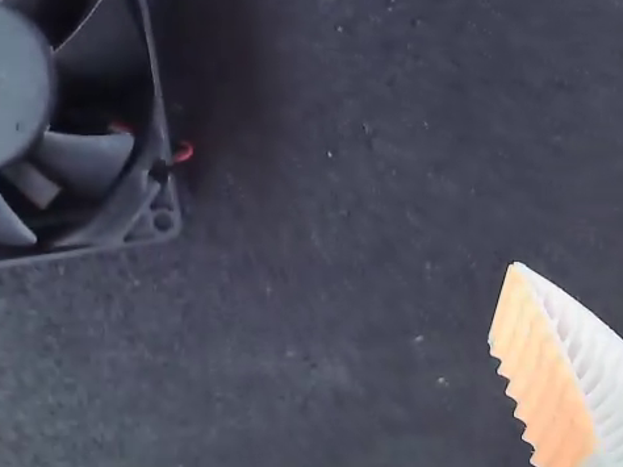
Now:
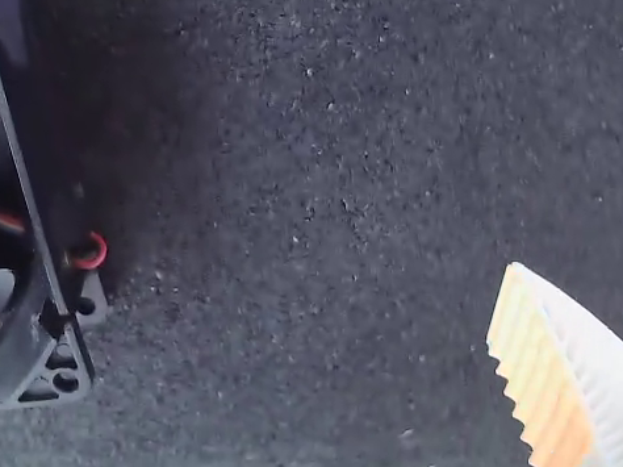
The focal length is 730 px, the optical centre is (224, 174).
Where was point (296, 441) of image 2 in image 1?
[329, 340]
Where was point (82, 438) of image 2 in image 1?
[150, 333]
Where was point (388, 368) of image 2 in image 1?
[404, 275]
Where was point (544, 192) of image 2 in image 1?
[518, 131]
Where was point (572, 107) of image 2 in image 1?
[534, 66]
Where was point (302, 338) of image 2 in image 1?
[336, 240]
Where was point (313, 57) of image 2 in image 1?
[343, 18]
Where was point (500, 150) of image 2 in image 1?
[480, 95]
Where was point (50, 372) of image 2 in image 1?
[152, 213]
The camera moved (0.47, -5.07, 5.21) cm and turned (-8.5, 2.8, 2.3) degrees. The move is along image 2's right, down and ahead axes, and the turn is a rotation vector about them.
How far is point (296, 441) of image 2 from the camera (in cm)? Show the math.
In image 1: (329, 340)
Lens distortion: too large to triangulate
Estimated depth ≈ 17.3 cm
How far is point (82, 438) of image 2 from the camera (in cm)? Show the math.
In image 1: (150, 333)
Lens distortion: too large to triangulate
Estimated depth ≈ 17.1 cm
